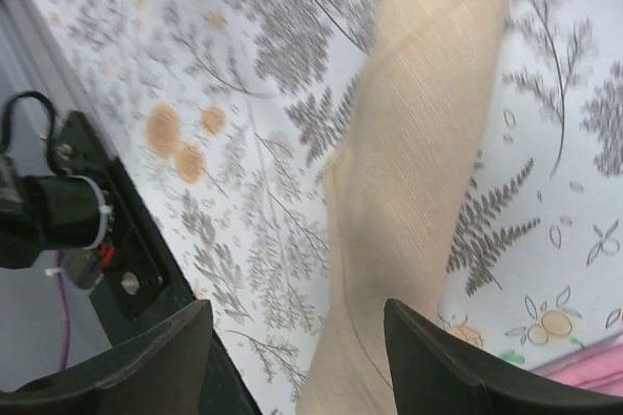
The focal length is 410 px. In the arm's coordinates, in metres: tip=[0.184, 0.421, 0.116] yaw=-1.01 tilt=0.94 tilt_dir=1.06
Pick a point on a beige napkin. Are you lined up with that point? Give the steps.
Beige napkin: at (397, 175)
Where the gripper would land if it went straight down: (368, 287)
Error right in the image ≈ 0.015 m
Error up in the image ≈ 0.052 m
Image right, in the arm's axes = (cos(yaw), sin(yaw)) = (cos(-1.01), sin(-1.01)) = (0.532, -0.847)
Image up, in the arm's axes = (-sin(yaw), cos(yaw)) = (0.847, 0.532)
Move = error right * image right + error up * image up = 0.015 * (0.532, -0.847) + 0.052 * (0.847, 0.532) = (0.052, 0.015) m
Target = tip + move = (0.184, 0.421) + (0.052, 0.015) = (0.236, 0.436) m
Length of the move = sqrt(0.052^2 + 0.015^2) = 0.054 m
Lined up (within 0.02 m)? 0.054 >= 0.02, so no
